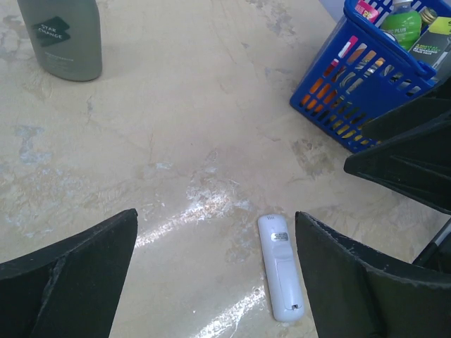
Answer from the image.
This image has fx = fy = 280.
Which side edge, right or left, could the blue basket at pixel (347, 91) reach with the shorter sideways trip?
Right.
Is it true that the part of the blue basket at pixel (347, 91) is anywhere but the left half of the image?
Yes.
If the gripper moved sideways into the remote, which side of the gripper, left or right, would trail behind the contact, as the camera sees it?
Left.
